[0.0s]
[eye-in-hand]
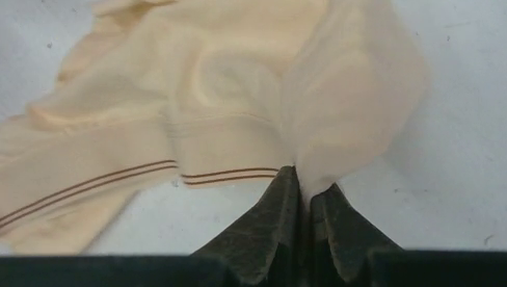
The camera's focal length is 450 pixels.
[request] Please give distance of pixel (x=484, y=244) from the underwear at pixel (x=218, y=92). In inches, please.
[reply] 7.3
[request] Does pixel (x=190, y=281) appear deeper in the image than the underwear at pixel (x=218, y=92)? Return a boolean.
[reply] false
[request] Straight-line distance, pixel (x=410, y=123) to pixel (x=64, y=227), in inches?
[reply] 8.5
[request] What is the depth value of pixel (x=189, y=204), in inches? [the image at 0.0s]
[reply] 11.0
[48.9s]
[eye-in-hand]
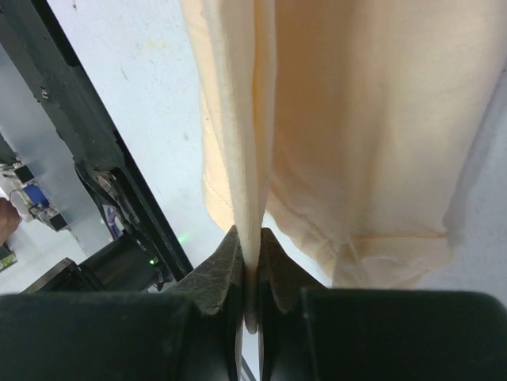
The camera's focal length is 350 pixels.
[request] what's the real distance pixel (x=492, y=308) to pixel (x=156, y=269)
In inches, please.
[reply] 13.5
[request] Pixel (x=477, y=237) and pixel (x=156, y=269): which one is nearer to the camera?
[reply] pixel (x=477, y=237)
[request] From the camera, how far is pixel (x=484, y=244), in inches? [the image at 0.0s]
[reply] 10.4
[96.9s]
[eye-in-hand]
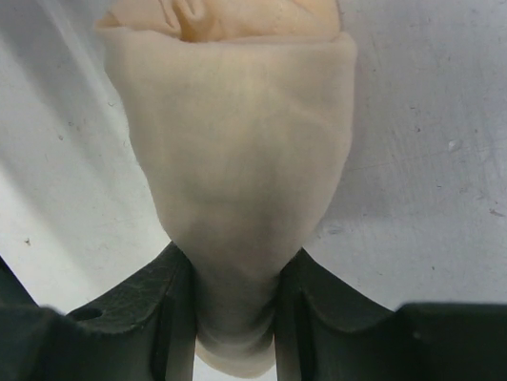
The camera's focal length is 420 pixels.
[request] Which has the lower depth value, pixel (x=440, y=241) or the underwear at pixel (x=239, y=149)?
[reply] underwear at pixel (x=239, y=149)
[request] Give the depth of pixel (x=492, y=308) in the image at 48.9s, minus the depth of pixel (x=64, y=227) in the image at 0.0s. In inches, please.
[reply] -10.1
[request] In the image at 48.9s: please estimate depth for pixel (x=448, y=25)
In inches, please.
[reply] 3.3
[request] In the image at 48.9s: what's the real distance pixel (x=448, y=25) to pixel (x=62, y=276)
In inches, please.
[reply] 12.5
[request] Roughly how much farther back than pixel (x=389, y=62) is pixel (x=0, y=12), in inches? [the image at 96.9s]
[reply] 1.5
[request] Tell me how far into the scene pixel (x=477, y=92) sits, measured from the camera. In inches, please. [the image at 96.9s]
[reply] 4.3
